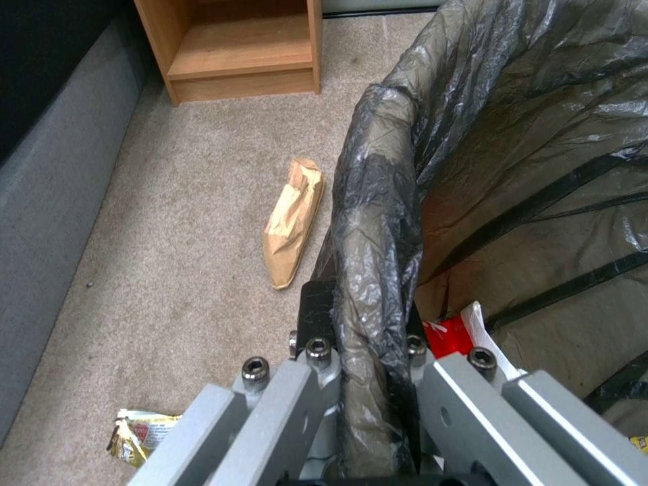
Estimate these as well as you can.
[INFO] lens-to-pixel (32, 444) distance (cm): 47.7
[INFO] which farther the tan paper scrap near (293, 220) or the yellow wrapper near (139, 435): tan paper scrap
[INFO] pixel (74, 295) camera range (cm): 59.8
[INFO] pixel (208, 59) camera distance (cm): 85.9
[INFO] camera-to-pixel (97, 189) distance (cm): 69.8
